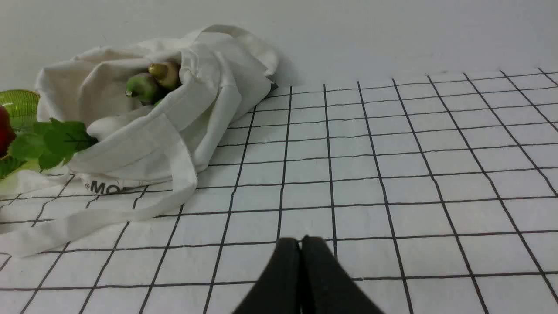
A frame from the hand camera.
does the surface at 383,46 exceed 100 centimetres in distance from the camera
(Y/N)
Answer:
N.
Measure the surface at 367,106 to the surface at 403,24, straight line. Answer in cm. A rough figure will do.
Answer:
13
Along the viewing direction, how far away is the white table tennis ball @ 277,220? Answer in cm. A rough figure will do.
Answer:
Not in frame.
